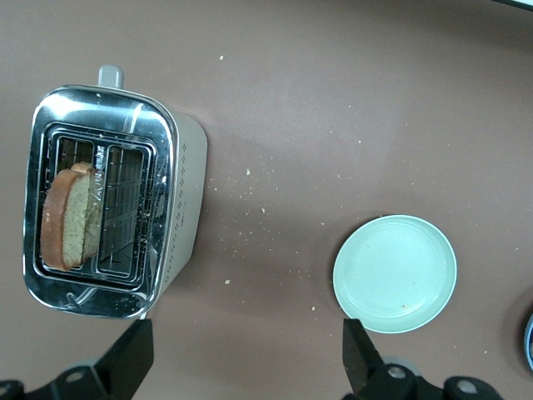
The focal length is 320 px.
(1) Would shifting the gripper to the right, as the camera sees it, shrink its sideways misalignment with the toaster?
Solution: no
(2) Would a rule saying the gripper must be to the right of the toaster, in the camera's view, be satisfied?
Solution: yes
